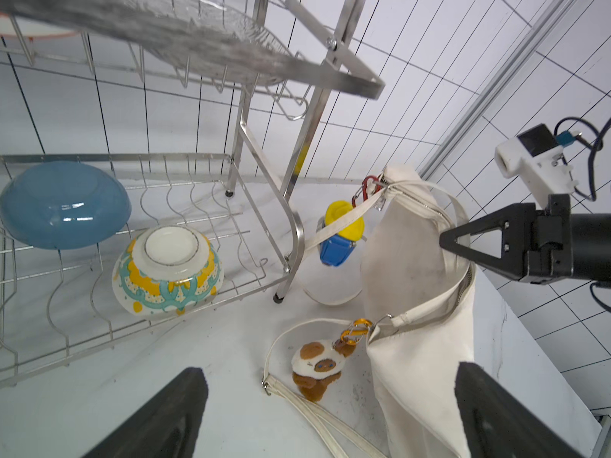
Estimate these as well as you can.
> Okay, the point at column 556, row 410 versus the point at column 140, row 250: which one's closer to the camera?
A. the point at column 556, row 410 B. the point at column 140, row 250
B.
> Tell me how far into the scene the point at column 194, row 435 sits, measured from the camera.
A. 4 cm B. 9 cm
B.
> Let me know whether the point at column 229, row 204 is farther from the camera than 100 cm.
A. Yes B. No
B.
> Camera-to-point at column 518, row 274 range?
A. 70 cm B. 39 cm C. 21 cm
C.
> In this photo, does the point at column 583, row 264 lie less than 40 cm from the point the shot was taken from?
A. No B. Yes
B.
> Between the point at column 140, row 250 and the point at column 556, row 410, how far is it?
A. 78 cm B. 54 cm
A.
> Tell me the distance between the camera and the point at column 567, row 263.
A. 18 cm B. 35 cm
A.
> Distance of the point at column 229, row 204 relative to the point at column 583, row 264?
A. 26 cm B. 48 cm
B.
